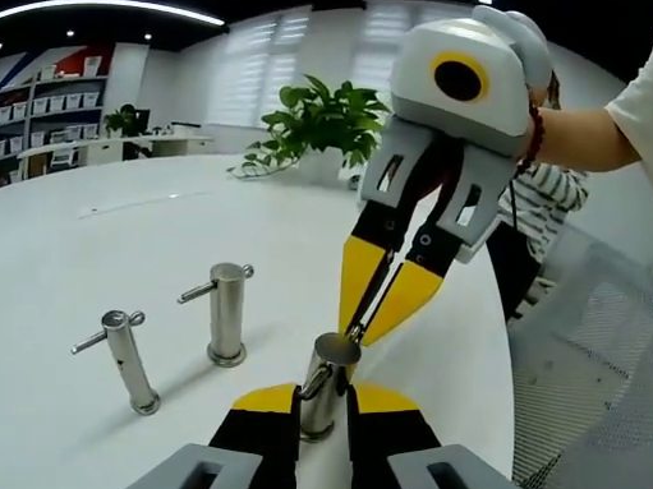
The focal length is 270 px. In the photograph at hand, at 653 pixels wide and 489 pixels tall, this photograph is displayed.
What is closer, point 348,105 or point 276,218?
point 276,218

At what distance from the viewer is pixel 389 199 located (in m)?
0.135

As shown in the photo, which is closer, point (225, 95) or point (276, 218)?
point (276, 218)

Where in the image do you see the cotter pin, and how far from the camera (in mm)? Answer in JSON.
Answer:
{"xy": [357, 332], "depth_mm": 124}

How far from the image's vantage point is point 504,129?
10.5cm

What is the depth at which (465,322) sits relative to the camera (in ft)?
0.887

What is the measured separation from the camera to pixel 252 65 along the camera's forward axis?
3.029m

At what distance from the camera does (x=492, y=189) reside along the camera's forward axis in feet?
0.405

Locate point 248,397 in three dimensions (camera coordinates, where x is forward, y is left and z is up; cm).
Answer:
(8.6, 2.9, -5.7)

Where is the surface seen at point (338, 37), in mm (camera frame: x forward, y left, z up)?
(2380, -145, 2334)

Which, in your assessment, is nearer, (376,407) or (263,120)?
(376,407)

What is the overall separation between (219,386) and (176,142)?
356.9cm

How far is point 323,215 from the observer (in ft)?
1.749

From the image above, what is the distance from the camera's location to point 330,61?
249.6 centimetres

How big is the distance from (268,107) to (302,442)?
349.6cm

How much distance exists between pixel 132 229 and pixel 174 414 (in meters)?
0.285

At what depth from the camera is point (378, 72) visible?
7.445ft

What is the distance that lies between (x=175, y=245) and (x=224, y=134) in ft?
12.432
